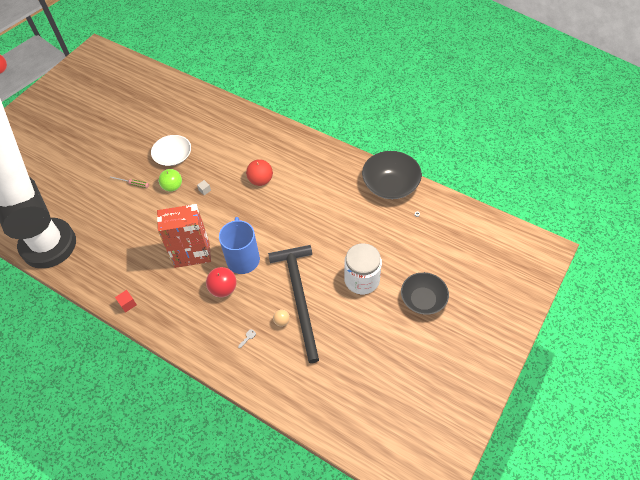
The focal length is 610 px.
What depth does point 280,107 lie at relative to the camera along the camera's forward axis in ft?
9.42

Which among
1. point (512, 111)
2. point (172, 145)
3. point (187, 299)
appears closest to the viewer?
point (187, 299)

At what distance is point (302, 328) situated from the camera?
1442 millimetres

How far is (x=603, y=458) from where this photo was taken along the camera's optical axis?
1969 mm

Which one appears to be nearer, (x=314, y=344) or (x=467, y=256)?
(x=314, y=344)

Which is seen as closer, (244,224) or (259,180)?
(244,224)

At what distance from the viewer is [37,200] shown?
144.1 centimetres

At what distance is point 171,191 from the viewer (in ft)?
5.54

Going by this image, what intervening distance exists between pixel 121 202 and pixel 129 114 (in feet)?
1.10

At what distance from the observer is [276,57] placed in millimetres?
3060

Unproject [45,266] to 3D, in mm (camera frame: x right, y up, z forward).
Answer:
(-702, -68, 1568)

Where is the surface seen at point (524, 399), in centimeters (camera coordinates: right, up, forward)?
(69.4, -54.1, 208.2)

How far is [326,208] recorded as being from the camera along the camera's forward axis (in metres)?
1.66

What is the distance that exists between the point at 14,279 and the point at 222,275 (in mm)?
1343

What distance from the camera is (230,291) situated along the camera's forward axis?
4.869 ft

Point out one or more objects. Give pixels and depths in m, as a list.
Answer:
- mug [238, 239]: 1.567 m
- bowl [391, 174]: 1.705 m

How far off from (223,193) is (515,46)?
2.02 metres

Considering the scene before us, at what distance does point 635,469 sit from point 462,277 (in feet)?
3.28
